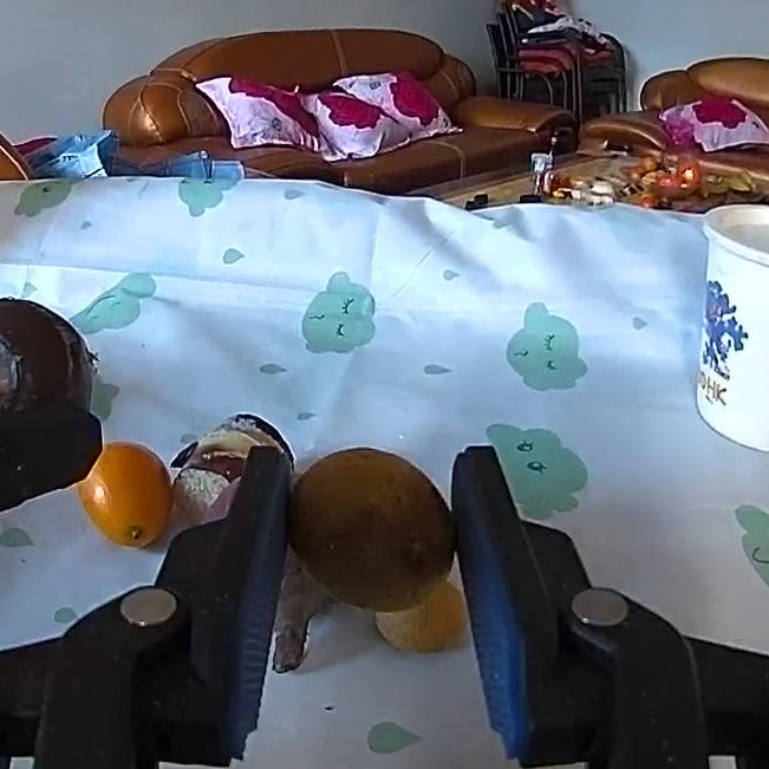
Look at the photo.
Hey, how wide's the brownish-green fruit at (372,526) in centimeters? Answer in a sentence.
From the image, the width of the brownish-green fruit at (372,526) is estimated at 2.5cm.
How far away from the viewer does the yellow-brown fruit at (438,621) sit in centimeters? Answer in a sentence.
The range from the camera to the yellow-brown fruit at (438,621) is 19.6cm.
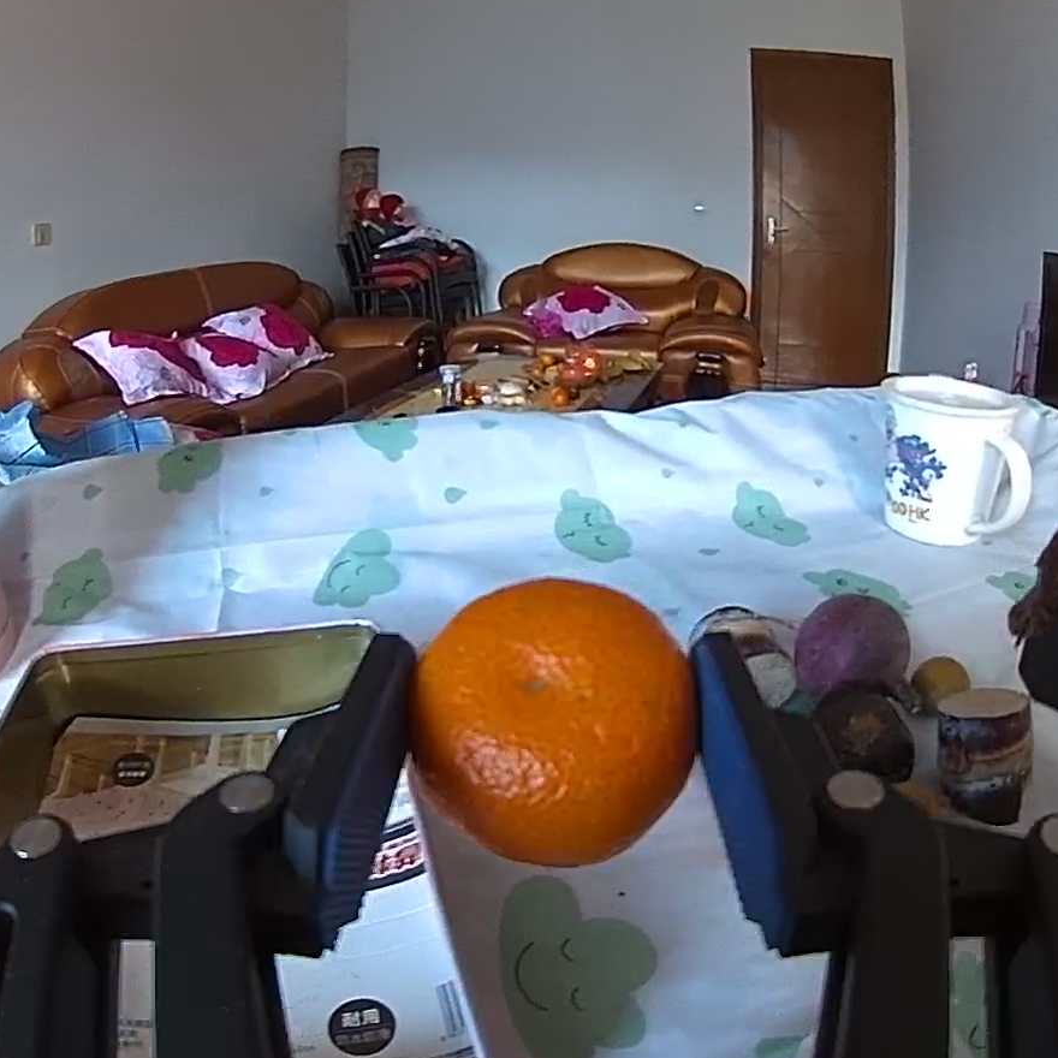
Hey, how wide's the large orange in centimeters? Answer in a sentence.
From the image, the width of the large orange is estimated at 4.2cm.
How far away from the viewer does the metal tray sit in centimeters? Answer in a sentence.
The range from the camera to the metal tray is 26.8cm.
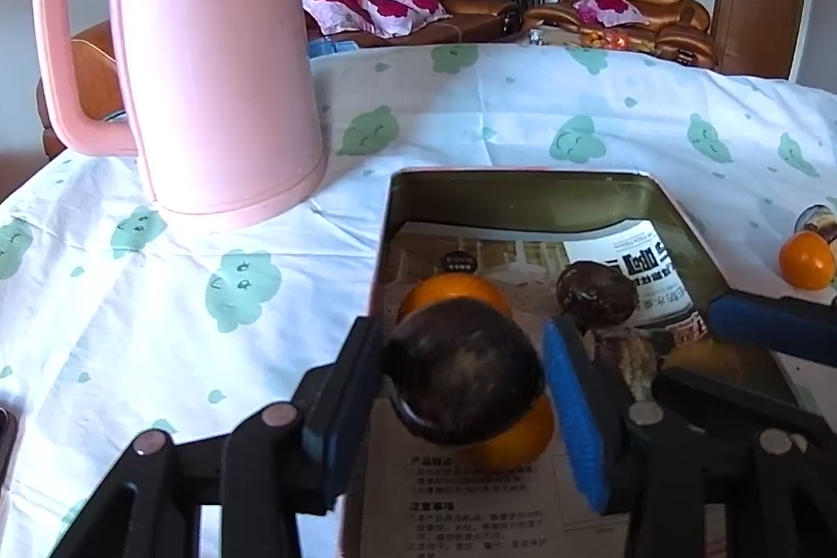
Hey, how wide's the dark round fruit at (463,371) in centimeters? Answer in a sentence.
From the image, the width of the dark round fruit at (463,371) is estimated at 3.8cm.
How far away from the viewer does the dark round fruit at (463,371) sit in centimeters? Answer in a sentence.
The range from the camera to the dark round fruit at (463,371) is 10.2cm.
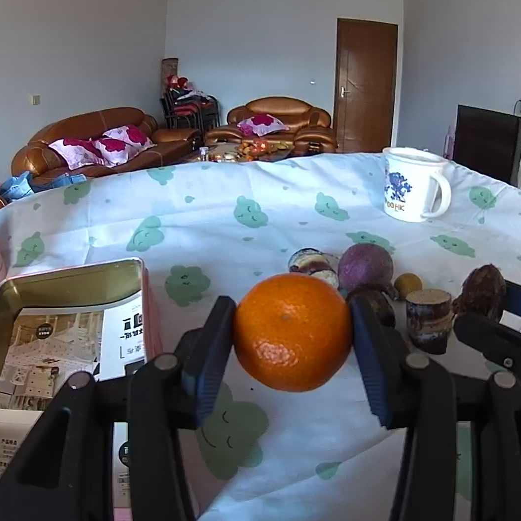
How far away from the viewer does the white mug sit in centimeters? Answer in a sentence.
The range from the camera to the white mug is 39.4cm.
